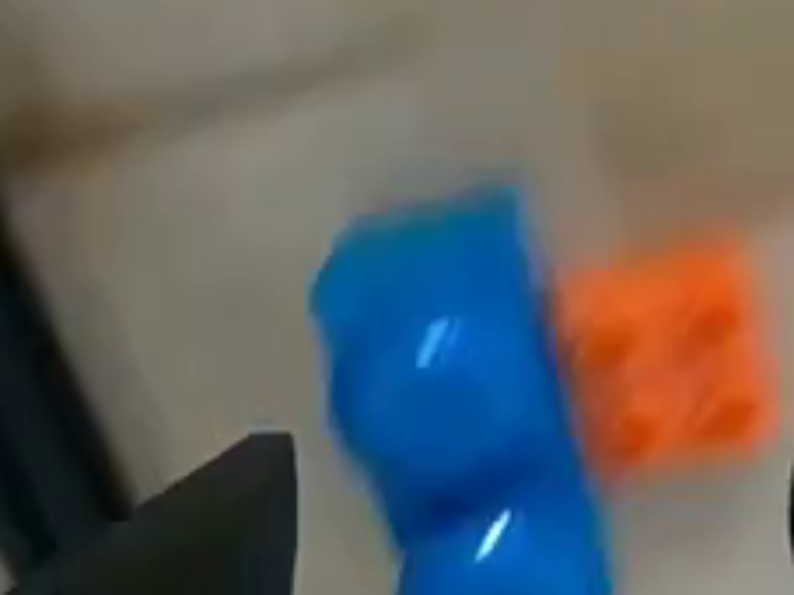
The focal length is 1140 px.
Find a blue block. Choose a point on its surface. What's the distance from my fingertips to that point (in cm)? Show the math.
Where the fingertips would meet: at (556, 492), depth ≈ 11.0 cm
Blue block: at (456, 421), depth ≈ 15.3 cm
Forward = object depth - fingertip depth = 15.3 - 11.0 = 4.3 cm
Right of the fingertips ≈ -0.9 cm
Down from the fingertips ≈ -0.2 cm
Total distance = √(forward² + right² + down²) = √(4.3² + (-0.9)² + (-0.2)²) = 4.4 cm
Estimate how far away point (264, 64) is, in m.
0.20
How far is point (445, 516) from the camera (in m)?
0.16
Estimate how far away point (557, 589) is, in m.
0.16
